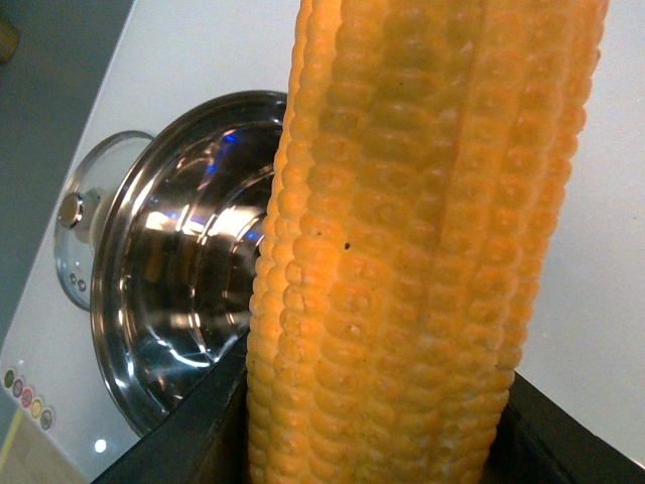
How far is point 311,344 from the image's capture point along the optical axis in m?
0.064

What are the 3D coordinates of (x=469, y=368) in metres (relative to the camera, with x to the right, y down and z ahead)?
(0.023, 0.019, 0.062)

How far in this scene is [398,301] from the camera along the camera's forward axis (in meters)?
0.060

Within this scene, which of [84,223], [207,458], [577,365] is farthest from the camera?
[84,223]

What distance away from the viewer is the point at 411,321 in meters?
0.060

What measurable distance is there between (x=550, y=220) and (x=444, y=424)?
0.119 ft

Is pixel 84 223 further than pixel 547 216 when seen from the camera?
Yes

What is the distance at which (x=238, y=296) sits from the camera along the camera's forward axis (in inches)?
14.71

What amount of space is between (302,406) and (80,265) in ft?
1.800

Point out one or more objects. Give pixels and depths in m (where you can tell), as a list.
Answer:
- pot (172,271): 0.353 m
- corn (404,253): 0.059 m
- glass lid (86,218)

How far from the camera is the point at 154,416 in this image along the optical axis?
11.29 inches

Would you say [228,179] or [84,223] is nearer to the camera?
[228,179]

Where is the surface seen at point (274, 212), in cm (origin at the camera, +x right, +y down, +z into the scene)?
(-0.8, -0.6, 6.9)

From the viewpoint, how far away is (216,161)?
0.328m

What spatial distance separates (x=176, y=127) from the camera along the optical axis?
0.305 metres

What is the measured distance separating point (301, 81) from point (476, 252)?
0.127 feet

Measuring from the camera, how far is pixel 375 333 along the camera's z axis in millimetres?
61

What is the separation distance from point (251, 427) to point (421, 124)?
0.193 ft
